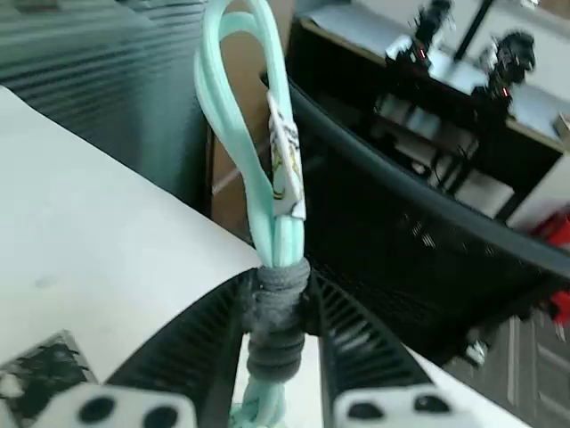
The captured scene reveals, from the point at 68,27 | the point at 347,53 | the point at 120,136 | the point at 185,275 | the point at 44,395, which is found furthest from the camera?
the point at 347,53

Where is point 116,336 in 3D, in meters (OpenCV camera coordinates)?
(-0.185, 0.127, 0.419)

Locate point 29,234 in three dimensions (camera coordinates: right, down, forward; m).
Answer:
(-0.308, 0.023, 0.470)

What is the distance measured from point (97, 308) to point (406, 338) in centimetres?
54.1

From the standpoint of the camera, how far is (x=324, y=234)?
68.3cm

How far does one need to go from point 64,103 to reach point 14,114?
0.227 metres

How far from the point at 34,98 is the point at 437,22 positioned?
0.902m

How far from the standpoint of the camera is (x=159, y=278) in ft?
1.583

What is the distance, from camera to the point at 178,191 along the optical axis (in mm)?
1340

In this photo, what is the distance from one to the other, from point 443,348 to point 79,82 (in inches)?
33.92

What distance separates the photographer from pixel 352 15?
156.7 cm

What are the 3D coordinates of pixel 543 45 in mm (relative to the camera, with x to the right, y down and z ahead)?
(1031, -694, 1656)

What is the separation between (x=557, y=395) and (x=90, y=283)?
1.831 metres

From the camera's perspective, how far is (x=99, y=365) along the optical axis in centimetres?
39.4

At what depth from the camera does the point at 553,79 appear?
1.713m

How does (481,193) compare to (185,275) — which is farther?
(481,193)

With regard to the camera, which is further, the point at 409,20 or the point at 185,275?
the point at 409,20

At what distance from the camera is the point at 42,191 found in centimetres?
51.7

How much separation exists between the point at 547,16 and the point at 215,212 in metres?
1.511

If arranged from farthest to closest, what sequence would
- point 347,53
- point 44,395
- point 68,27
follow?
point 347,53 > point 68,27 > point 44,395

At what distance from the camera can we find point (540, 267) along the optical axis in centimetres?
47.5

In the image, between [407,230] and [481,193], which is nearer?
[407,230]

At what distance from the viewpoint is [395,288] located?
68.9 cm
